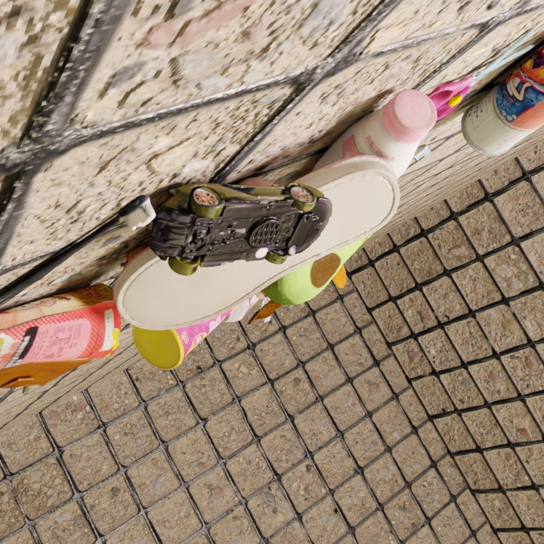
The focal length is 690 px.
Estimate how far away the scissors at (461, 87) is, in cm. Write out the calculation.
Edge pixels: (434, 104), (535, 31)
True size parallel to the image plane ~ 11.8 cm
Size in the image = sqrt((535 - 434)**2 + (104 - 31)**2) = 125 px
Distance from the camera = focal length * true size / size in the image = 690 * 11.8 / 125 = 65.1 cm
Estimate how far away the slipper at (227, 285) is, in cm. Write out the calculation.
Edge pixels: (119, 312), (397, 181)
True size parallel to the image plane ~ 27.6 cm
Size in the image = sqrt((397 - 119)**2 + (312 - 181)**2) = 307 px
Distance from the camera = focal length * true size / size in the image = 690 * 27.6 / 307 = 62.0 cm
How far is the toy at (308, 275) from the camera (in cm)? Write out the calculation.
Edge pixels: (249, 322), (366, 239)
True size parallel to the image plane ~ 17.9 cm
Size in the image = sqrt((366 - 249)**2 + (322 - 239)**2) = 143 px
Distance from the camera = focal length * true size / size in the image = 690 * 17.9 / 143 = 86.4 cm
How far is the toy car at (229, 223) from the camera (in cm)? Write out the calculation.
Edge pixels: (150, 225), (326, 225)
True size parallel to the image plane ~ 13.7 cm
Size in the image = 326 - 150 = 176 px
Distance from the camera = focal length * true size / size in the image = 690 * 13.7 / 176 = 53.7 cm
